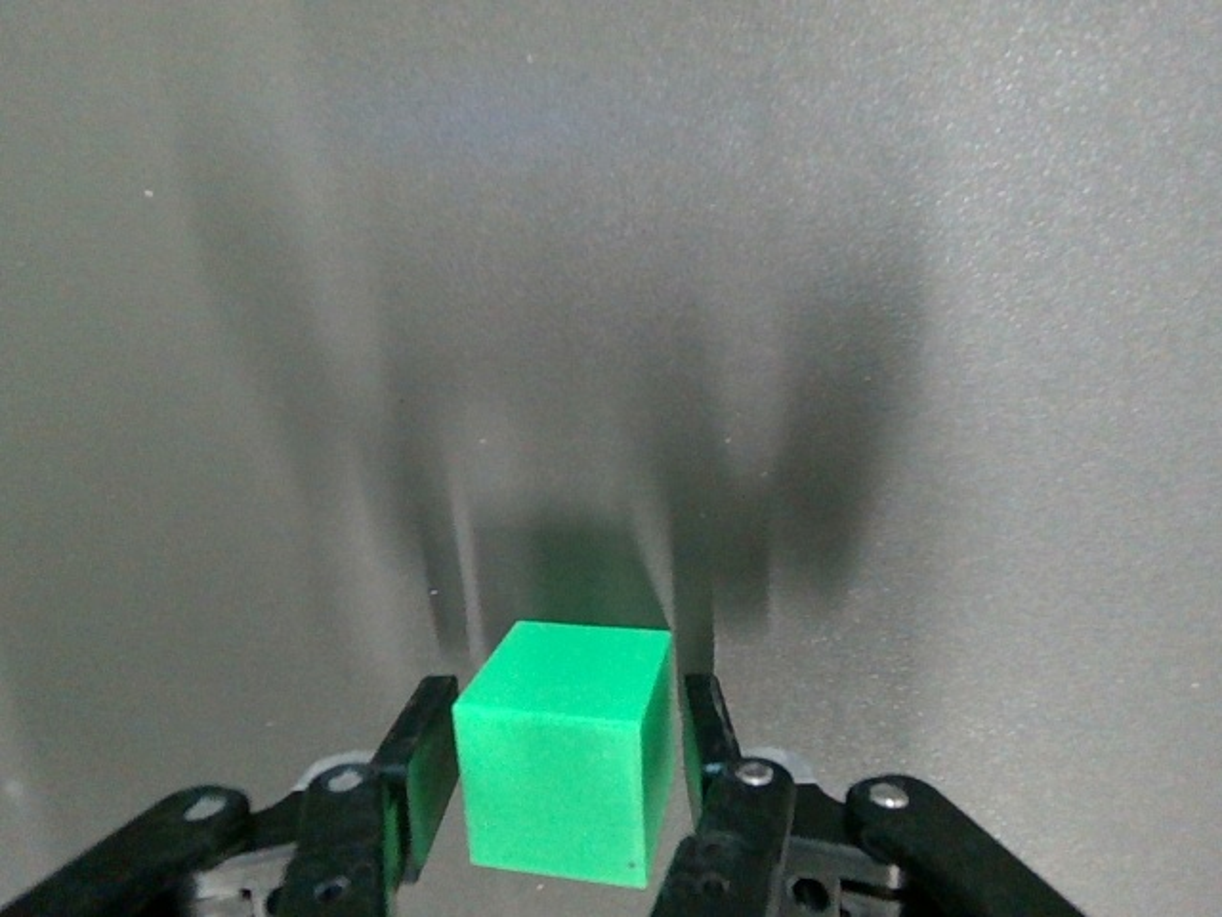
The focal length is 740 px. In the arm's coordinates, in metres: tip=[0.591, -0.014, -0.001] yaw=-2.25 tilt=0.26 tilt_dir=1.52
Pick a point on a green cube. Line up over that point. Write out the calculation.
Green cube: at (566, 749)
Where the gripper would land: (570, 746)
Offset right in the image ≈ 0.009 m
Offset up in the image ≈ 0.020 m
Image right, in the arm's axes = (cos(yaw), sin(yaw)) = (cos(-2.25), sin(-2.25)) = (-0.628, -0.778)
Image up, in the arm's axes = (-sin(yaw), cos(yaw)) = (0.778, -0.628)
Move = offset right × image right + offset up × image up = 0.009 × (-0.628, -0.778) + 0.020 × (0.778, -0.628) = (0.010, -0.020) m
Goal = tip + move = (0.591, -0.014) + (0.010, -0.020) = (0.601, -0.034) m
Distance to move = √(0.010² + (-0.020)²) = 0.022 m
Lined up before the move (within 0.02 m)? 0.022 ≥ 0.02, so no
